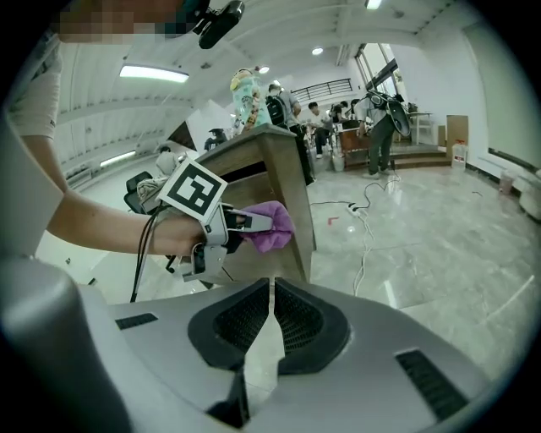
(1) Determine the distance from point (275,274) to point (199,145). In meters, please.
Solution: roughly 4.137 m
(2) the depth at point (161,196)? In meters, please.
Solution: roughly 0.118 m
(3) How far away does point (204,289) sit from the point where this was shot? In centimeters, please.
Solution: roughly 85.1 cm
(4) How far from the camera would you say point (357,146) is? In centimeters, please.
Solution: roughly 192.3 cm
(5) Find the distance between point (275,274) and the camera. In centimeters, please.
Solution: roughly 45.7 cm
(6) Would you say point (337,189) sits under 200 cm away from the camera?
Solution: yes
